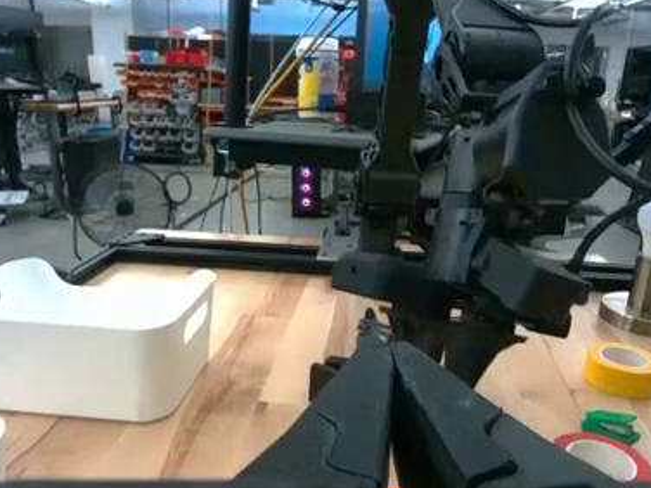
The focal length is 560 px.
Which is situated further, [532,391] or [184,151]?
[184,151]

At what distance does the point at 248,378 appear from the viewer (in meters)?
0.516

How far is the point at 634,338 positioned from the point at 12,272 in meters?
0.676

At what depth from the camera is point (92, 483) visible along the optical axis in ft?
0.111

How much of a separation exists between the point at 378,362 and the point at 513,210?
0.876 feet

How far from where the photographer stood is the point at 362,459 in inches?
2.35

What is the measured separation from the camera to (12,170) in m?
3.801

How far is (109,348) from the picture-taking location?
1.396 feet

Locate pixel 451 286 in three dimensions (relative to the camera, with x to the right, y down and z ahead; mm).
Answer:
(80, 27, 356)

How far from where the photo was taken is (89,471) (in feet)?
1.256

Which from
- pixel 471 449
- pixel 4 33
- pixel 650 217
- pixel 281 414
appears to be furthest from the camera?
pixel 4 33

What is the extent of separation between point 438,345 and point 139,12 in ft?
15.825

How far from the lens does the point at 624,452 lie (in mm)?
372

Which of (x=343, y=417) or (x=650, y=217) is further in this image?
(x=650, y=217)

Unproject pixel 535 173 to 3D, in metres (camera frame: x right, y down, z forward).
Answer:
(0.113, -0.038, 0.301)

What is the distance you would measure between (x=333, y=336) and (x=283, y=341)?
0.057 m

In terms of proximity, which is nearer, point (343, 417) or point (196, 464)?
point (343, 417)

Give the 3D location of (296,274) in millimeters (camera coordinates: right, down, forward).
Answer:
(-40, 44, 797)

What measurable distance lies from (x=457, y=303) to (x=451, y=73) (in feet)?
0.486

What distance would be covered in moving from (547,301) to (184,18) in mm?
4770

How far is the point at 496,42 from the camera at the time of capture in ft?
1.113

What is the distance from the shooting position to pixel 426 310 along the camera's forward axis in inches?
14.11

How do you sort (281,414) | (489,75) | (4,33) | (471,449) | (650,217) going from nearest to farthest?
(471,449) → (489,75) → (281,414) → (650,217) → (4,33)
